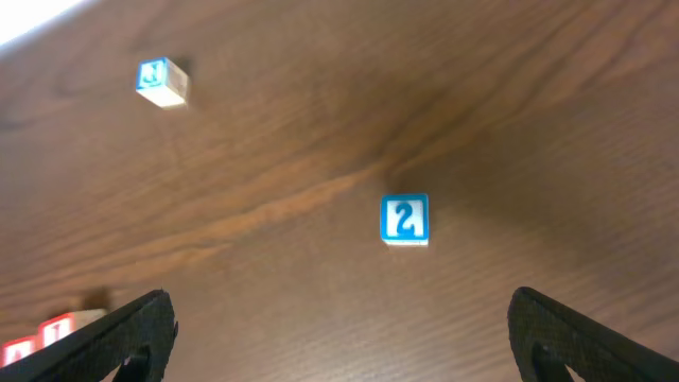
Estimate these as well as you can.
Question: How far forward is the red-faced cube at 62,325, measured from the fingertips along where the gripper points?
Answer: 4.7 in

Question: Is the red-faced cube at 62,325 on the left or right of the gripper as seen in the photo?
Answer: left

Question: Moving forward 2 in along where it's aimed, does the hand stay short of the block at 404,215?
Answer: yes

Question: In the wrist camera's image, what's the vertical gap between the red-faced cube at 62,325 and the gripper's pointing direction?
Answer: 5.2 in down

Question: Say whether the arm needs to shift left or right to align with the block at 404,215.
Answer: right

